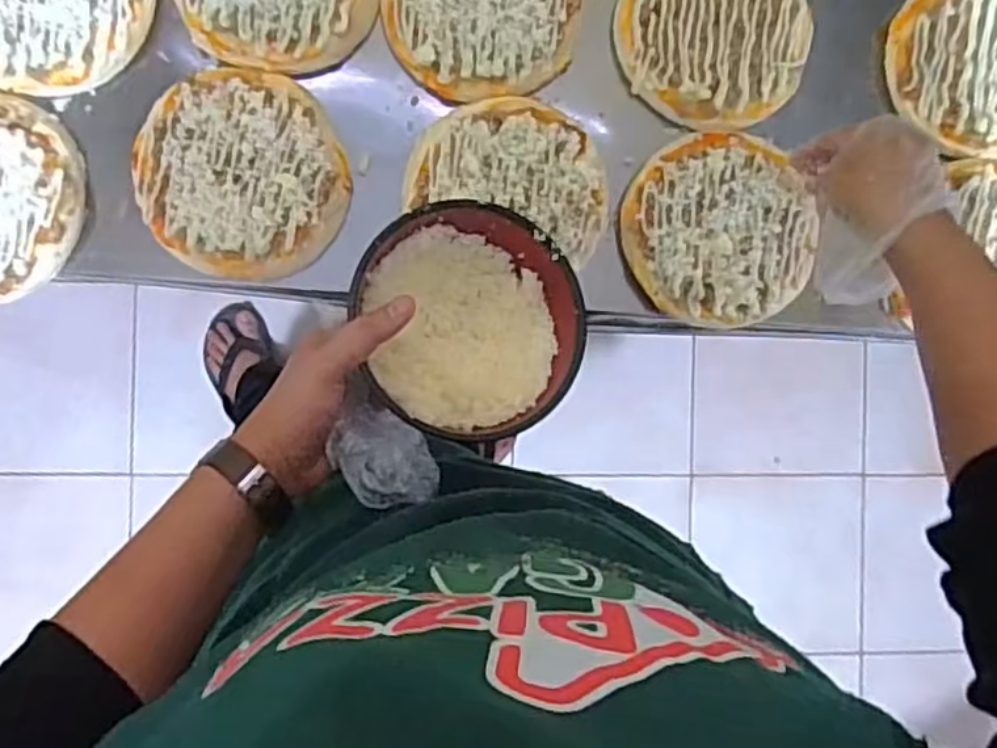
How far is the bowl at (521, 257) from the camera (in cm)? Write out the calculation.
Edges: (467, 200), (468, 446)
Physical size ≈ 15.5 cm
Size in pixels = √((468 - 467)² + (446 - 200)²) = 246 px
Focal length ≈ 810 px
Distance from the camera = focal length × physical size / size in pixels = 810 × 15.5 / 246 = 51.0 cm
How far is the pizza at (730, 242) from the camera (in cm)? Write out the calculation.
Edges: (618, 230), (819, 230)
Physical size ≈ 15.3 cm
Size in pixels = 819 - 618 = 201 px
Distance from the camera = focal length × physical size / size in pixels = 810 × 15.3 / 201 = 61.7 cm
